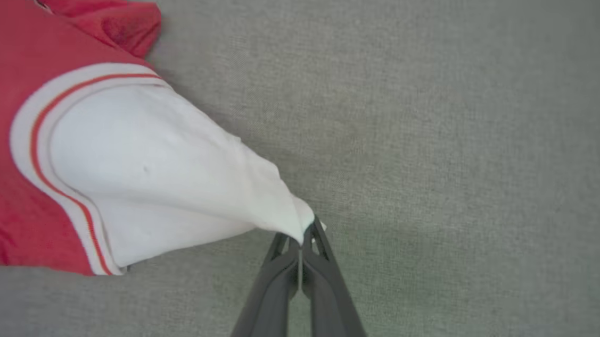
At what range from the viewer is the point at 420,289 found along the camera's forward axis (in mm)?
148

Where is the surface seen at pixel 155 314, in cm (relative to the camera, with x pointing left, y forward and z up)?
(8.0, 14.1, -8.2)

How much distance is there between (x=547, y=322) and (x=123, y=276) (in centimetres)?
24.9

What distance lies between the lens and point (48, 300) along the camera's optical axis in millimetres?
140

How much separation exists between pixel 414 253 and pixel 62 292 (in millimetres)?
204

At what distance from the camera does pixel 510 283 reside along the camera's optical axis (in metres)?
0.152

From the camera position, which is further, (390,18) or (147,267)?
(390,18)

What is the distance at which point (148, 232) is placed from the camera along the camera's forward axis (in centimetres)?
12.6

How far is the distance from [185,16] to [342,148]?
14.8 centimetres

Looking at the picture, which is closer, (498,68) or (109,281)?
(109,281)

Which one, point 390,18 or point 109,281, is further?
point 390,18

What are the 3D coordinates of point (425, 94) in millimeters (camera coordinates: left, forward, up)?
(-86, 181, 50)

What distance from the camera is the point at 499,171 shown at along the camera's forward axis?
169 mm

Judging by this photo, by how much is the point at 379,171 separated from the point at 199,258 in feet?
0.388

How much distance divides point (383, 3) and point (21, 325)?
32.3 centimetres

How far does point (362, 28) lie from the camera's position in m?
0.195

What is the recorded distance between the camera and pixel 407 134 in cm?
17.1

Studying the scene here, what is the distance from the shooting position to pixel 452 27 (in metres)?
0.204

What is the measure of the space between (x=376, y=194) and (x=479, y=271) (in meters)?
0.075

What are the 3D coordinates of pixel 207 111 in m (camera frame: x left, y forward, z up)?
(0.058, 0.166, 0.036)

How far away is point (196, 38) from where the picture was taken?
0.596 ft
